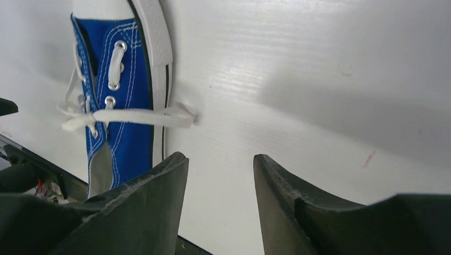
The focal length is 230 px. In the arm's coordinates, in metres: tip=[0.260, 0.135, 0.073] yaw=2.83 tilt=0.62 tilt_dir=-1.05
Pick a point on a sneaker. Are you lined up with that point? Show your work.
Sneaker: at (123, 49)
Going straight down, the gripper lands at: (259, 114)
Gap right in the picture: about -0.116 m
Gap up in the picture: about 0.054 m
Picture right, in the arm's axes = (cos(yaw), sin(yaw)) = (cos(2.83), sin(2.83)) = (-0.952, 0.307)
Picture up, in the arm's axes = (-sin(yaw), cos(yaw)) = (-0.307, -0.952)
Move = gap right * picture right + gap up * picture up = -0.116 * (-0.952, 0.307) + 0.054 * (-0.307, -0.952) = (0.094, -0.087) m
New position = tip + move = (0.260, 0.135) + (0.094, -0.087) = (0.354, 0.048) m
Distance to move = sqrt(0.094^2 + (-0.087)^2) = 0.128 m
Lined up (within 0.02 m)? 0.128 >= 0.02, so no
